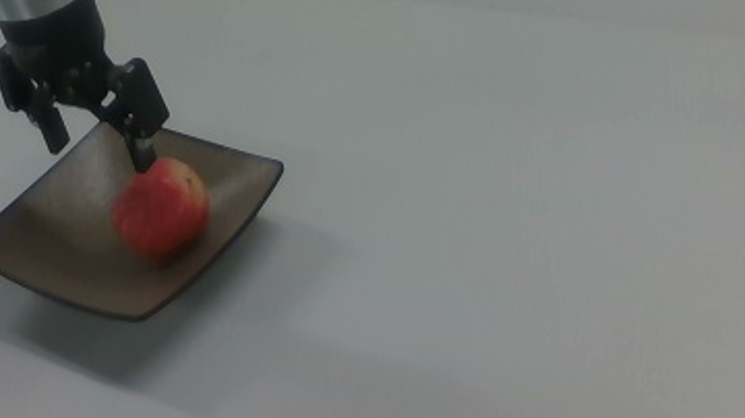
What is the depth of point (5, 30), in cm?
93.8
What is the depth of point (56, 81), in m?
0.989
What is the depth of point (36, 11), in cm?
90.8
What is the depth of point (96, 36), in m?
0.956
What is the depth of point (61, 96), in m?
0.999
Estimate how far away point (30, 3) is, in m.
0.904
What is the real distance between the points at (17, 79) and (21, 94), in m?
0.020
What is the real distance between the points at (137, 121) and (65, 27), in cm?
9.4
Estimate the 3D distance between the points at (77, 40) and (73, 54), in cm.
1.2
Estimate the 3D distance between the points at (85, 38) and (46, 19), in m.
0.035
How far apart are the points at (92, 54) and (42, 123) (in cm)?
11.4
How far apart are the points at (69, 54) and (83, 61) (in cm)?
1.4
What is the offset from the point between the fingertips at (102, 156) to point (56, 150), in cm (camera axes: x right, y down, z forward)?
-4.0, -0.4, 1.8
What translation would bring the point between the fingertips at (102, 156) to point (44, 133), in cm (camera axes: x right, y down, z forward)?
-4.9, -1.9, 0.3
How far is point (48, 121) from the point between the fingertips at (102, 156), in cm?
5.4
